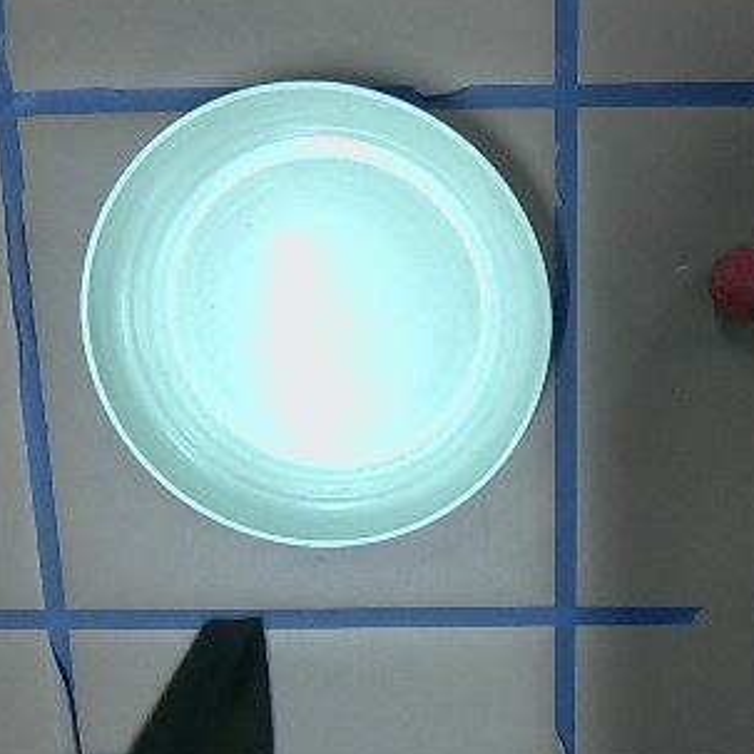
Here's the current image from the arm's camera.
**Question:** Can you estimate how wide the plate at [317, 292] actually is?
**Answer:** ~195 mm

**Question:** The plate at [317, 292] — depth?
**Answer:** ~499 mm

